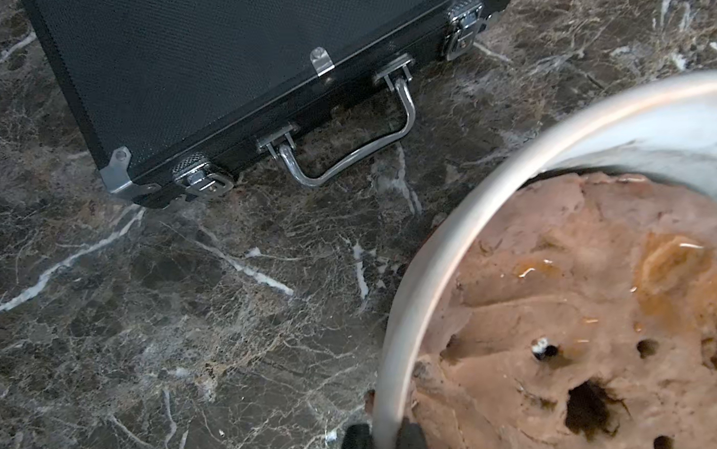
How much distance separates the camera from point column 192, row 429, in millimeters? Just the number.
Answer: 257
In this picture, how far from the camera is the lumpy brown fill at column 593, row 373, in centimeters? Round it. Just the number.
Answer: 12
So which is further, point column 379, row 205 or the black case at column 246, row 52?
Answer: point column 379, row 205
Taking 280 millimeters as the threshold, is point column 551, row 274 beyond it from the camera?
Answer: no
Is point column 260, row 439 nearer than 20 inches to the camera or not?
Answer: yes
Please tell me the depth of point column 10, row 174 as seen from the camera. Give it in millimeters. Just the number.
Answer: 298
